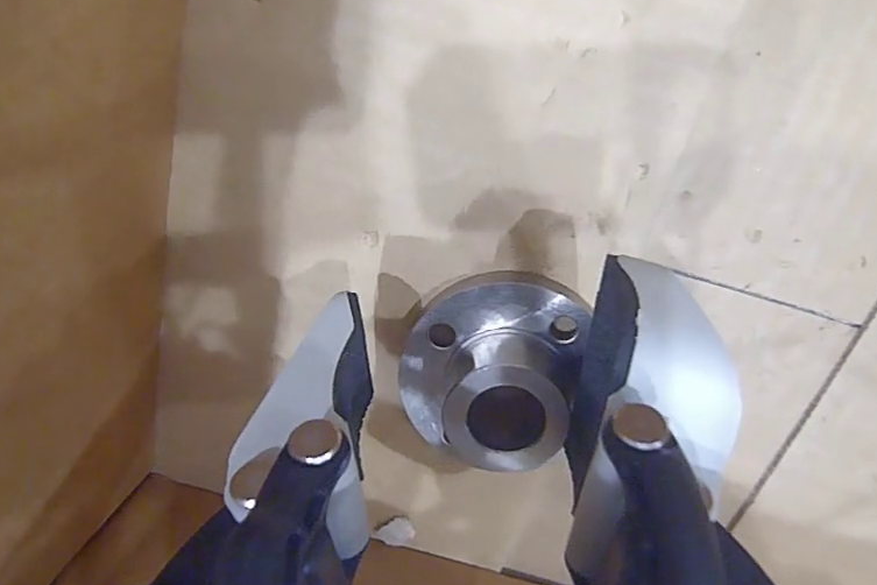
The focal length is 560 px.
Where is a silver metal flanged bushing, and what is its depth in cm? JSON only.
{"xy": [488, 367], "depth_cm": 13.2}
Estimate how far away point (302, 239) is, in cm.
14.1
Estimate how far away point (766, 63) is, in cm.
11.5
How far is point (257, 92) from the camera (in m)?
0.128
